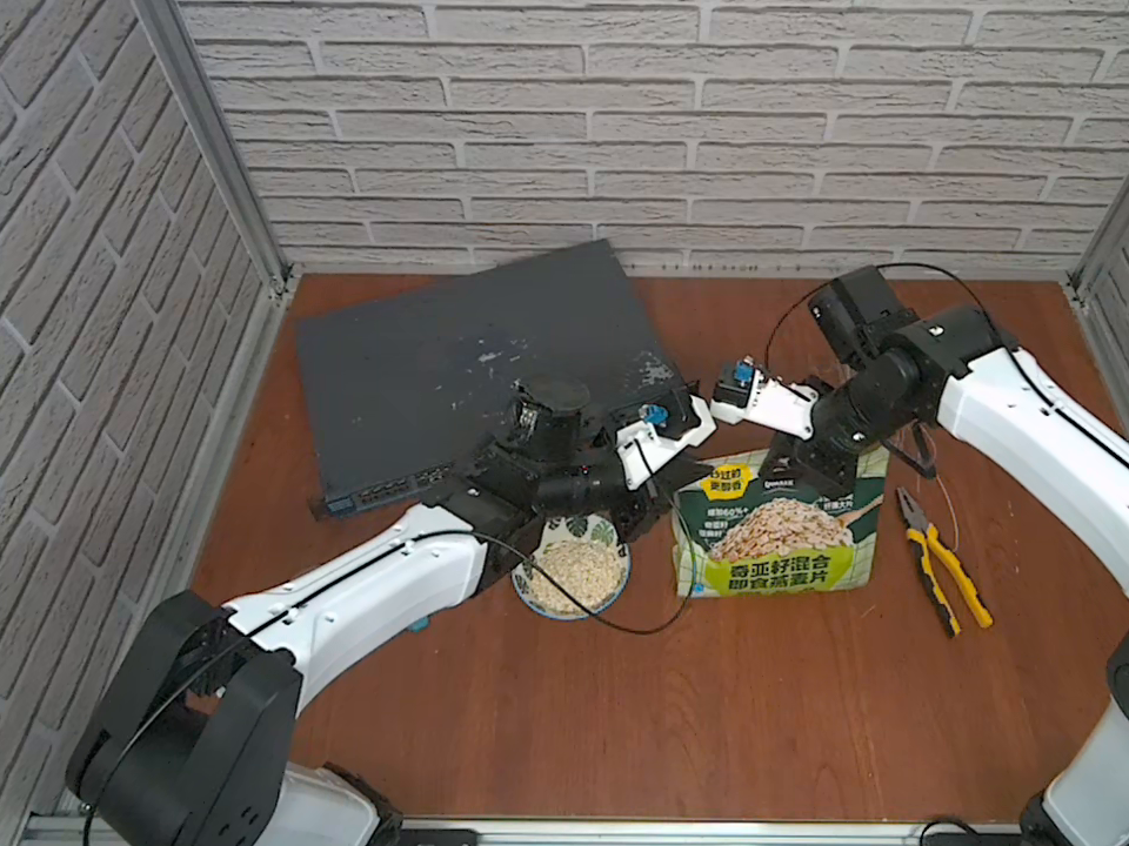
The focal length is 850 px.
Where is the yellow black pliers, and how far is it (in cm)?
(926, 539), 95.4 cm
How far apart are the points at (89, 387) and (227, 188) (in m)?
0.364
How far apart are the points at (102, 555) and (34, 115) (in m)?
0.439
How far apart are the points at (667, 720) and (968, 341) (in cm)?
49.1
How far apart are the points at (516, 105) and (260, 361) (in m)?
0.497
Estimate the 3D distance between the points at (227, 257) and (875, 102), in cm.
87.5
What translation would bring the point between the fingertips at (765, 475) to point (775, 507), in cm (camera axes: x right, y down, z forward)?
1.4, 3.5, 2.5
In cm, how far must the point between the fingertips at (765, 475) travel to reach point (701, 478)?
6.5
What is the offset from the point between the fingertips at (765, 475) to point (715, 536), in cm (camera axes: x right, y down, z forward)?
-4.7, 6.2, 1.5
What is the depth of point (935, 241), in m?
1.228
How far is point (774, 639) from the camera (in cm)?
89.7
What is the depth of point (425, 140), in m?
1.097
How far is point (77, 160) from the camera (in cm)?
82.5
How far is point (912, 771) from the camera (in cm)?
81.9
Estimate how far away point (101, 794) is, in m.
0.439
